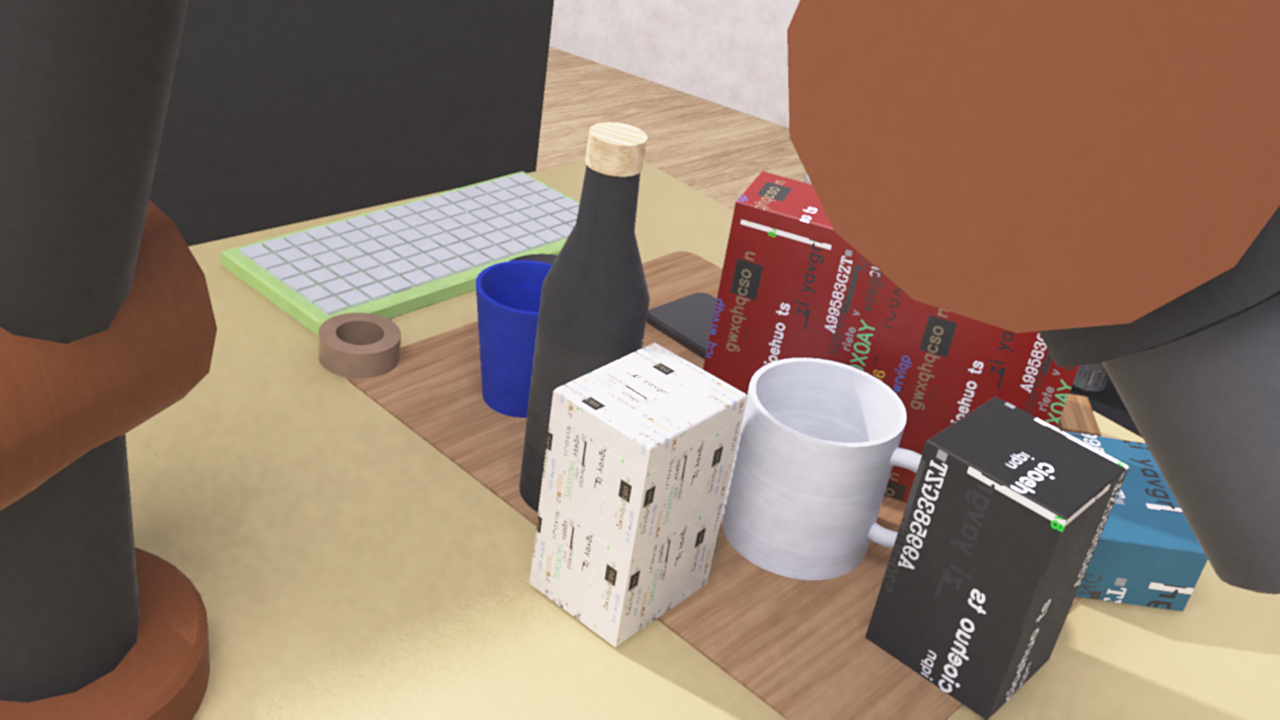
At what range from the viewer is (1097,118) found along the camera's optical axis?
0.26 m

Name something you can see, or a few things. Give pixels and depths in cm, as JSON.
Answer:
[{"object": "box", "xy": [634, 489], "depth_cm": 62.2}, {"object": "keyboard", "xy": [405, 250], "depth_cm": 98.3}]

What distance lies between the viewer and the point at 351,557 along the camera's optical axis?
705mm

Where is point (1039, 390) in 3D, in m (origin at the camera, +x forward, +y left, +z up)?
(0.751, -0.233, -0.018)

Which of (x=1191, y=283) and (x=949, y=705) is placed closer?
(x=1191, y=283)

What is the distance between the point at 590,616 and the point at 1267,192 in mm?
478

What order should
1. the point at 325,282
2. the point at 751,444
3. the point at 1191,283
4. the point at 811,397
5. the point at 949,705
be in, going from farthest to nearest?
1. the point at 325,282
2. the point at 811,397
3. the point at 751,444
4. the point at 949,705
5. the point at 1191,283

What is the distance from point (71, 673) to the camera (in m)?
0.55

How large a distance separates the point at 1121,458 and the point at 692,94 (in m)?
3.16

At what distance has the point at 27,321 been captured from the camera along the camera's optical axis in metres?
0.45

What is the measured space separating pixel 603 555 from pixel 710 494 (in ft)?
0.22

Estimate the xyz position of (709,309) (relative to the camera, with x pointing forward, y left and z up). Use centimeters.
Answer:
(98.5, -5.3, 3.9)

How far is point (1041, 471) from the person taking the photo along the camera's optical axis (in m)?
0.63

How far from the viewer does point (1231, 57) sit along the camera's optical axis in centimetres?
24.8

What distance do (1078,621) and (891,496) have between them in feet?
0.45

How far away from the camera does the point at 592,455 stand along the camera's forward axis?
2.081 ft

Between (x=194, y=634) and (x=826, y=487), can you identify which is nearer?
(x=194, y=634)

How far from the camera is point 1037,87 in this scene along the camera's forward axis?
0.27 m
